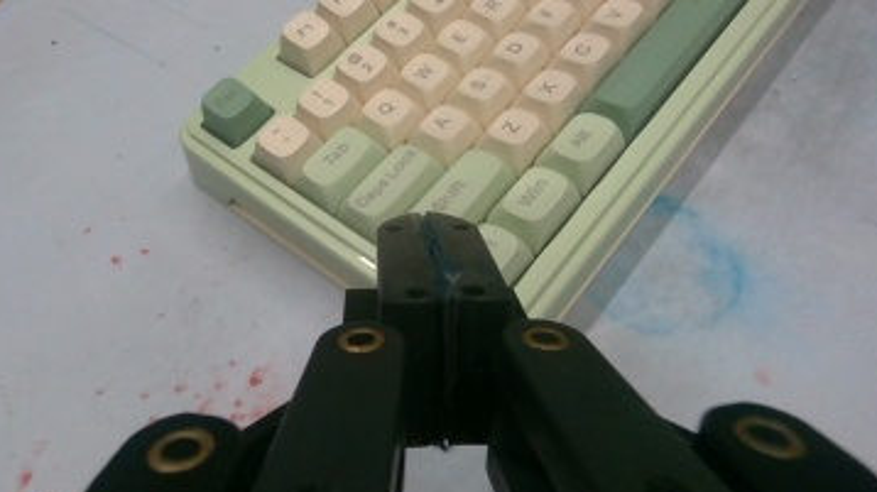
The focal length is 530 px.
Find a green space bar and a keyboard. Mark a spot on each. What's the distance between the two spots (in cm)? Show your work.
Green space bar: at (625, 99), depth ≈ 15.5 cm
Keyboard: at (510, 116), depth ≈ 15.9 cm
Gap in the image plane ≈ 3.3 cm
Depth gap = 15.9 - 15.5 = 0.4 cm
Straight-line distance = sqrt(gap in the image plane^2 + depth gap^2) = sqrt(3.3^2 + 0.4^2) = 3.3 cm
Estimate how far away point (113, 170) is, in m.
0.228
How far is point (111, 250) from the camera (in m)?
0.206
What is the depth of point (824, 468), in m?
0.057
